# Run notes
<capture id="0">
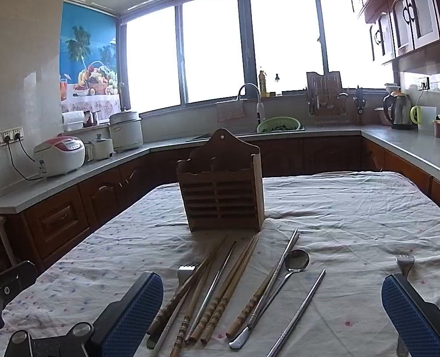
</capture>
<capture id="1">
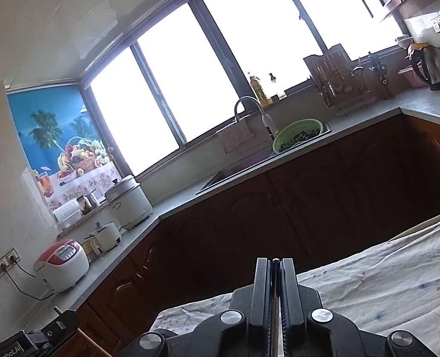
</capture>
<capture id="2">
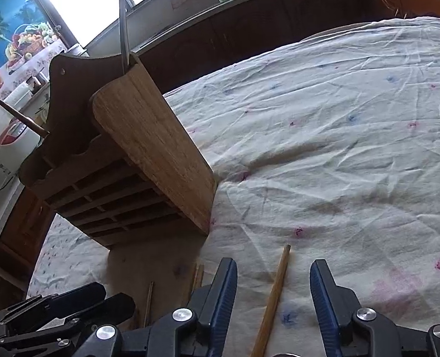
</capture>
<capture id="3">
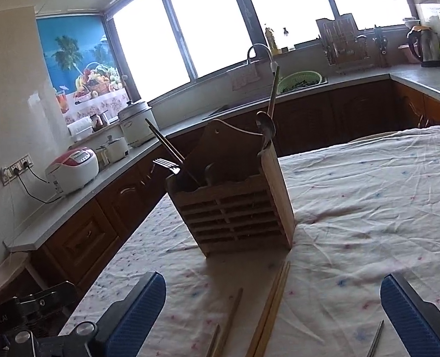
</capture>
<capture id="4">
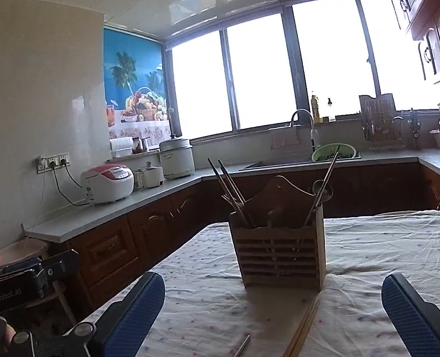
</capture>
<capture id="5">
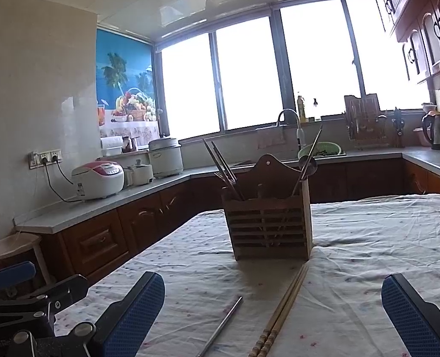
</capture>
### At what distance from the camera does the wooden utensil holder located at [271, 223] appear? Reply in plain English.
44 centimetres.

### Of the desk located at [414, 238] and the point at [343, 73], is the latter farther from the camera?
Yes.

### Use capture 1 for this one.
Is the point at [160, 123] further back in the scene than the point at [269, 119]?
Yes.

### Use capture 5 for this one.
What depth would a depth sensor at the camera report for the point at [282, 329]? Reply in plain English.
About 26 centimetres from the camera.

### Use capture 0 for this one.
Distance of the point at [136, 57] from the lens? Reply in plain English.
The depth is 249 centimetres.

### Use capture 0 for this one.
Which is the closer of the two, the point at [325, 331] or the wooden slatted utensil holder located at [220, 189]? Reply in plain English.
The point at [325, 331] sits closer.

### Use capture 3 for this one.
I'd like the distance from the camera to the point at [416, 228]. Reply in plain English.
I'd estimate 25 centimetres.

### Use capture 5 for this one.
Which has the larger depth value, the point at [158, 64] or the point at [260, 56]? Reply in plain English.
It's the point at [158, 64].

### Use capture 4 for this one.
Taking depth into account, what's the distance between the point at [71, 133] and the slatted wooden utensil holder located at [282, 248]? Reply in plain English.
Best guess: 165 centimetres.

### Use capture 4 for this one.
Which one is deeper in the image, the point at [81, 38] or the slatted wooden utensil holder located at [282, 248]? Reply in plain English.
The point at [81, 38] is further away.

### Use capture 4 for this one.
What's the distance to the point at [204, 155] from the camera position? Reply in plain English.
About 252 centimetres.

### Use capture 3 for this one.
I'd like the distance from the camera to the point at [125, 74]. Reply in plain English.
It's about 241 centimetres away.

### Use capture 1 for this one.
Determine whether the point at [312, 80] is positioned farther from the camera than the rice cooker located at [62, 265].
Yes.

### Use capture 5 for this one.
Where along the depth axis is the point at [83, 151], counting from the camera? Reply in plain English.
170 centimetres or so.

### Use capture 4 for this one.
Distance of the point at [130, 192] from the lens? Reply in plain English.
That's 152 centimetres.

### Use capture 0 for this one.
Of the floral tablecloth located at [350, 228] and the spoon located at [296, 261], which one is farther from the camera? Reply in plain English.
The floral tablecloth is the more distant one.

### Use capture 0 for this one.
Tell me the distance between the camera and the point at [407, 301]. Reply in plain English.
The depth is 7 centimetres.

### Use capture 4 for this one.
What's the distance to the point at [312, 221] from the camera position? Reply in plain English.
It's 36 centimetres away.

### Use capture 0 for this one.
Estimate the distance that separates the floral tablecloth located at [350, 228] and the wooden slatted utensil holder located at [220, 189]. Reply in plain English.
About 24 centimetres apart.

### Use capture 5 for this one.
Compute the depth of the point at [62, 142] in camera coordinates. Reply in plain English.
Roughly 153 centimetres.

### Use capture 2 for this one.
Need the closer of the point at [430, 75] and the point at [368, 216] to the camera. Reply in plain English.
the point at [368, 216]

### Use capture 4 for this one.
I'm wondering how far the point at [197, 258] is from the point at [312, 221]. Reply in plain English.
That's roughly 34 centimetres.

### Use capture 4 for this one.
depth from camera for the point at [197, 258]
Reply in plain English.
Depth: 61 centimetres.

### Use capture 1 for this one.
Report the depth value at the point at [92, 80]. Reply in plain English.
About 225 centimetres from the camera.

